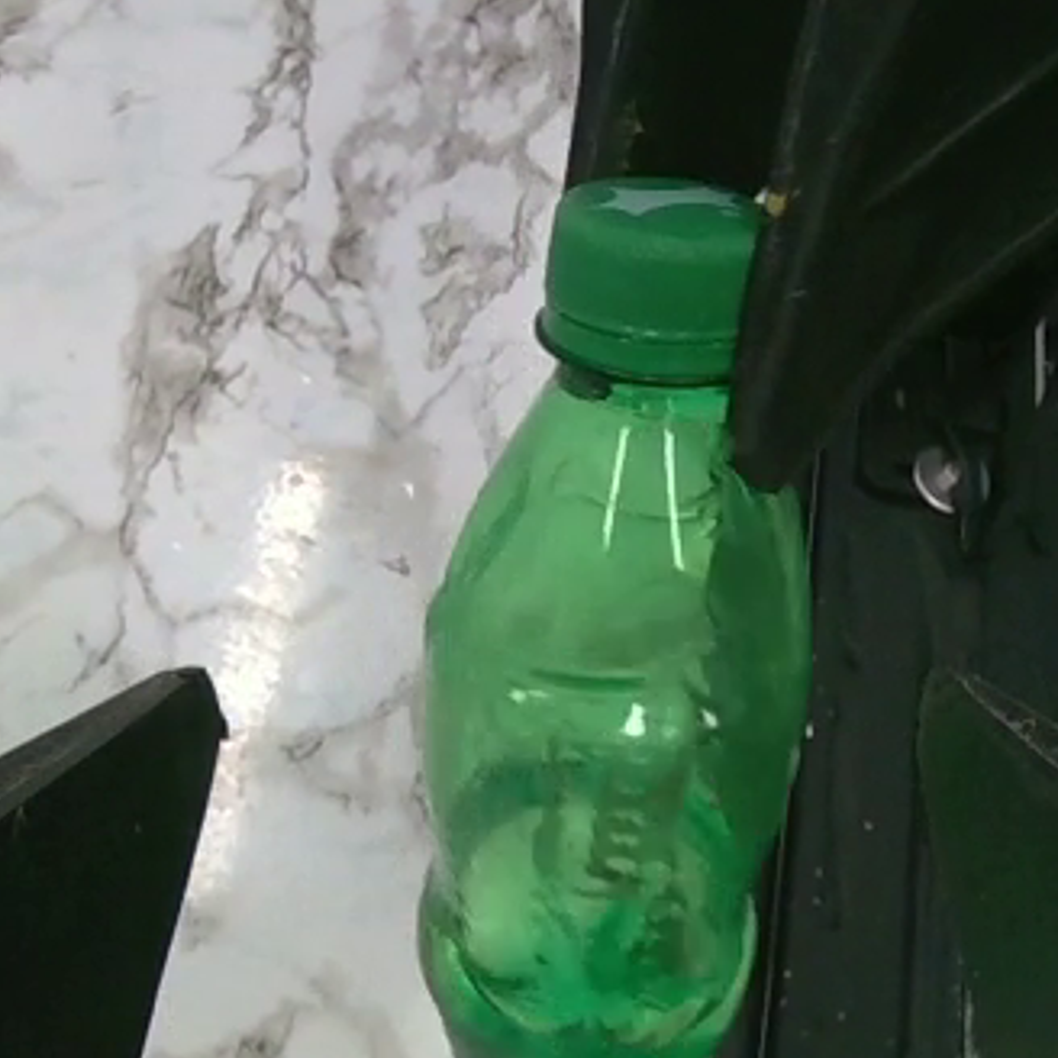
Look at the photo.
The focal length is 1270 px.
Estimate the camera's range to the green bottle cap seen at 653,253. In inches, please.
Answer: 5.9 inches
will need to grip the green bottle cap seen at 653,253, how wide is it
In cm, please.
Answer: 2.5 centimetres
